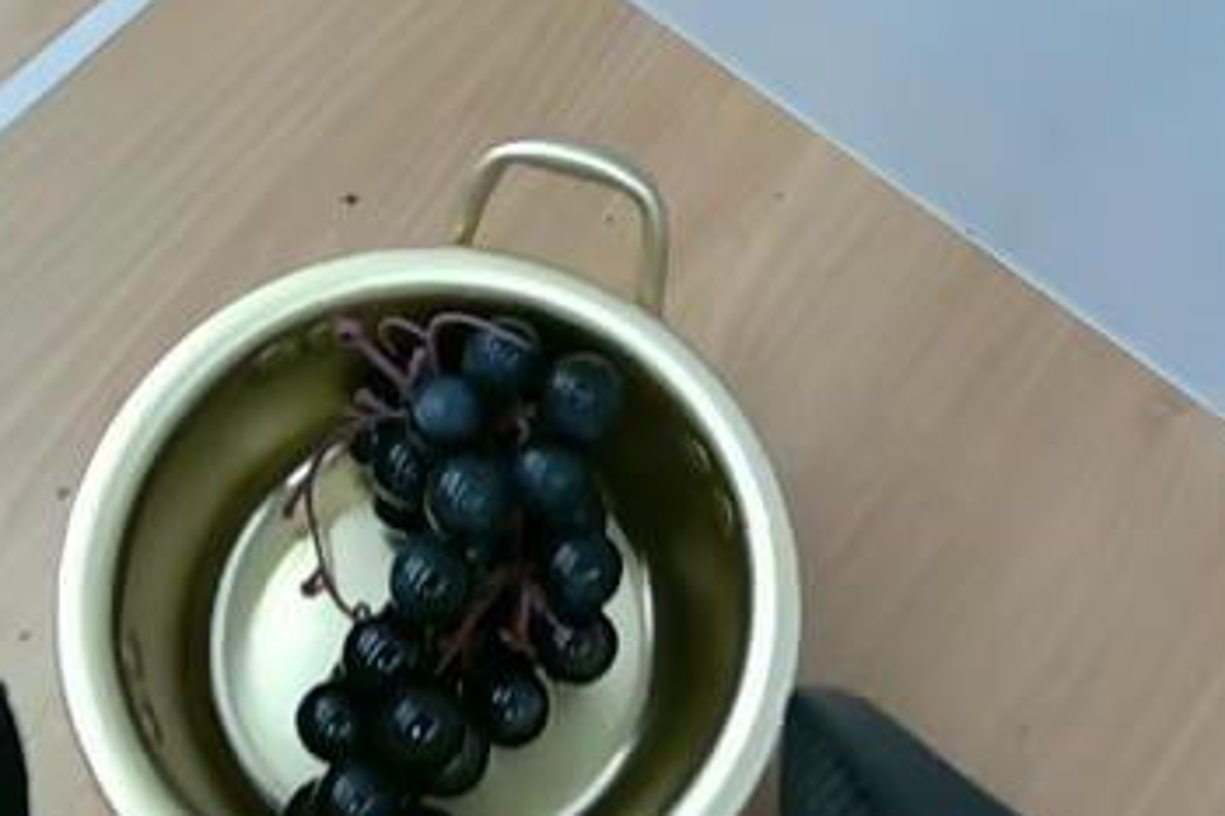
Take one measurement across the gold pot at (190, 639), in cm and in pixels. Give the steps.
True span ≈ 16.4 cm
Edge pixels: (110, 800), (748, 427)
Span in the image = √((748 - 110)² + (800 - 427)²) = 739 px
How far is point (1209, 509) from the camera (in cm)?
40.0
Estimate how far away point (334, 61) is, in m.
0.440
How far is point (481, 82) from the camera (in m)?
0.440
